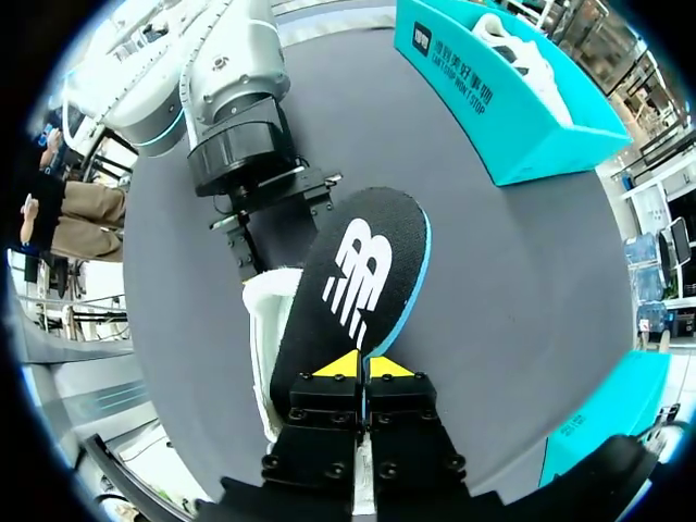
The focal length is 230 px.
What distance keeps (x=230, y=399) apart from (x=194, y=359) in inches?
3.00

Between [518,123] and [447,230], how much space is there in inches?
5.94

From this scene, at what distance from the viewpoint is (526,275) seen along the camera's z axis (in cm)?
23.5

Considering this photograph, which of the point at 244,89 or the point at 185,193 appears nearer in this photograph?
the point at 244,89

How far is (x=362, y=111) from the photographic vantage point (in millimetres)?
269

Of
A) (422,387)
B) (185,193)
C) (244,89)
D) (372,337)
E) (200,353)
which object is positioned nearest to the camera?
(422,387)

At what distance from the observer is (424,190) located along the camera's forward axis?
0.251m

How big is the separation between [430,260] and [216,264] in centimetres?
26.0

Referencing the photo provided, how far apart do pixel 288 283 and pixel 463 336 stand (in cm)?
19.2

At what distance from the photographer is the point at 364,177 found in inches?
10.02

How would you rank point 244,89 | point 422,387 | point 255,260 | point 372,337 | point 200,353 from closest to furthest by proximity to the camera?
point 422,387, point 372,337, point 244,89, point 255,260, point 200,353

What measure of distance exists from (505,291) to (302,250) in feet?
0.785

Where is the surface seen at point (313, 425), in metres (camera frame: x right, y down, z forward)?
(-0.017, 0.053, 0.062)

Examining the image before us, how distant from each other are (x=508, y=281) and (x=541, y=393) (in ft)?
0.588

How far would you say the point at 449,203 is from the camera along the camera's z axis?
24.8cm

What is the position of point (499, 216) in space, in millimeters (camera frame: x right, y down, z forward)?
(167, -63, 244)

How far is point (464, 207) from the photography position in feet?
0.810

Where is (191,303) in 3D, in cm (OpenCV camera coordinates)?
(-23.6, 5.0, 24.3)

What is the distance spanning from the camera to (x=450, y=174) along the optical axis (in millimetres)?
253

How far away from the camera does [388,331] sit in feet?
0.326

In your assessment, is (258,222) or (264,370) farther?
(258,222)

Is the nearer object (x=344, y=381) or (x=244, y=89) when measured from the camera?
(x=344, y=381)

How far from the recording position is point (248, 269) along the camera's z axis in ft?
0.640
